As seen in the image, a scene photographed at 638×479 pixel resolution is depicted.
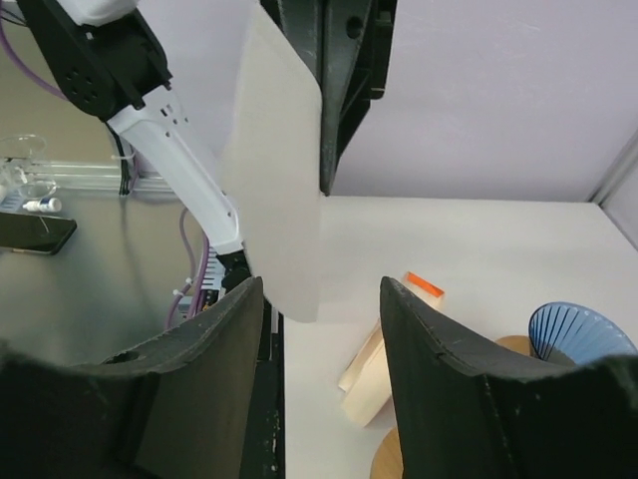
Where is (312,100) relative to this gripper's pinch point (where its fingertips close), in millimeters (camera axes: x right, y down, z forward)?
(-4, -82, 30)

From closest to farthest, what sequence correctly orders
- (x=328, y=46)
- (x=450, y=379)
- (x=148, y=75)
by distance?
(x=450, y=379)
(x=328, y=46)
(x=148, y=75)

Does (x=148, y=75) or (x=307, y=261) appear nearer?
(x=307, y=261)

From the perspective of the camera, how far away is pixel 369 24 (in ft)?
0.646

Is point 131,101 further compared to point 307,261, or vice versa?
point 131,101

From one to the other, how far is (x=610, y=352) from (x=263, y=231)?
35.7cm

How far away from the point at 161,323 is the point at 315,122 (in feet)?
1.528

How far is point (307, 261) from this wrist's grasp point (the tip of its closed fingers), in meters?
0.043

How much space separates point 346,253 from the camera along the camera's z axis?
0.685 m

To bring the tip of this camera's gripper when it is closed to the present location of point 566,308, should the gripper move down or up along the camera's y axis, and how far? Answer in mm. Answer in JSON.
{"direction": "down", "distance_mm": 47}

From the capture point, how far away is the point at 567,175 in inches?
33.39

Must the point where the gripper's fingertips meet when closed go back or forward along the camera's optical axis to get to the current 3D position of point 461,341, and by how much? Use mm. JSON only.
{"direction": "back", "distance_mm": 65}

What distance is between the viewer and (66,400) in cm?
4.1

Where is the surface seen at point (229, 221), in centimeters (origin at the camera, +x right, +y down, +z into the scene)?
(-11.0, -2.4, 46.0)

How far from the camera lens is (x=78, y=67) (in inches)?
13.75

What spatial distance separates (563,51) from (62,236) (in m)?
0.904

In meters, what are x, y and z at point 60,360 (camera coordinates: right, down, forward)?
(-0.344, 0.155, 0.504)

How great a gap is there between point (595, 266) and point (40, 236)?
979 mm

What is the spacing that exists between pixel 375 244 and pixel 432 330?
0.620 m

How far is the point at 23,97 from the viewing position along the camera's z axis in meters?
0.948

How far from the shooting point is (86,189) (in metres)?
0.737

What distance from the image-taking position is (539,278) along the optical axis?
2.242 ft

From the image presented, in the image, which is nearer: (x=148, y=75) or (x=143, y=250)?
(x=148, y=75)

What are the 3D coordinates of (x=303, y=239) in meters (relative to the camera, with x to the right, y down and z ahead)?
(-0.009, -0.001, 0.186)

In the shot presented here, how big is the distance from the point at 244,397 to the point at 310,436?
40.6cm

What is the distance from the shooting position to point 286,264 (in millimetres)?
173

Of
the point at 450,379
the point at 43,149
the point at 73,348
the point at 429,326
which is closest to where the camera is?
the point at 450,379
